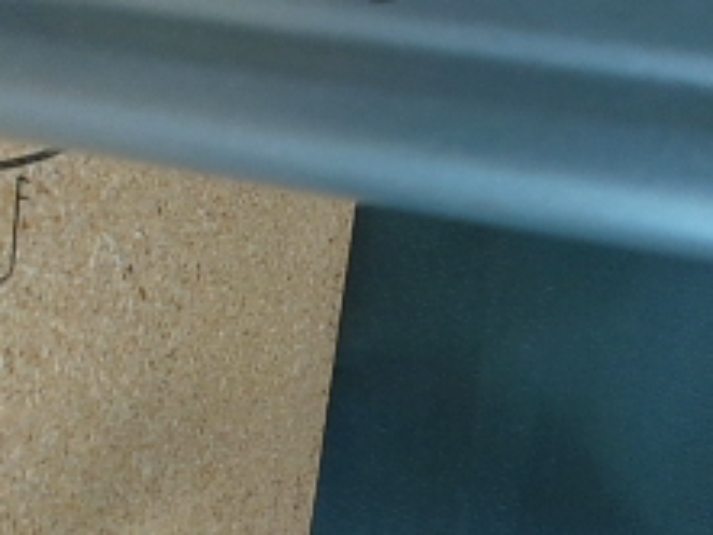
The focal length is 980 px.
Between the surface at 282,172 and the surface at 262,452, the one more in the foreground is the surface at 282,172.
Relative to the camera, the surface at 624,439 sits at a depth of 16 inches.
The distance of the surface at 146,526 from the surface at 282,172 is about 10 inches.
